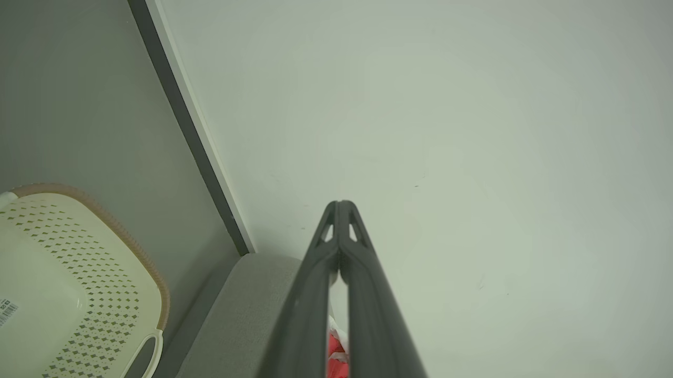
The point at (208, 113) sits 57.6 cm from the camera.
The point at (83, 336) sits 38.8 cm from the camera.
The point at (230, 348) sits 53.0 cm from the camera.
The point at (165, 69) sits 52.4 cm from the camera.
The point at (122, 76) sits 48.3 cm from the camera.
